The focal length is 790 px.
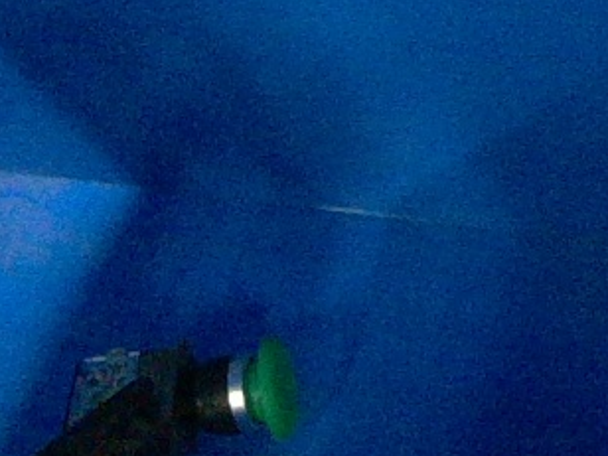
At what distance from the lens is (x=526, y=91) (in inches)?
11.07

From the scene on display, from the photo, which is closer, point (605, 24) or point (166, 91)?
point (605, 24)

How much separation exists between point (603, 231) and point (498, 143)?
6.4 cm

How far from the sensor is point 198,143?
36.3cm

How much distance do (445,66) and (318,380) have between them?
133mm

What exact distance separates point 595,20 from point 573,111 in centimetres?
4.1

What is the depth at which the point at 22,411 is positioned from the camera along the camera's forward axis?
0.340 meters

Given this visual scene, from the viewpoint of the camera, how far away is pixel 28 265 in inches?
15.24

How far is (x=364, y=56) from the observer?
0.293 meters

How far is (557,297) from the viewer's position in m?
0.315

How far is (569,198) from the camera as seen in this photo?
0.315 metres

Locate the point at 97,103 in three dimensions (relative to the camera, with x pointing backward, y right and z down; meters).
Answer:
(-0.364, -0.089, -0.055)

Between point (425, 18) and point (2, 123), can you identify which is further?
point (2, 123)

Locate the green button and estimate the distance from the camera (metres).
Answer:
(239, 387), 0.285 metres

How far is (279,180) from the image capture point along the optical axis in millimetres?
366

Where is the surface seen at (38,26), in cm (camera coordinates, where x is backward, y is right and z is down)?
(-33.7, -10.6, -8.2)

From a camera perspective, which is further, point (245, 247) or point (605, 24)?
point (245, 247)

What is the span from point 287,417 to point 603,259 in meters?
0.145
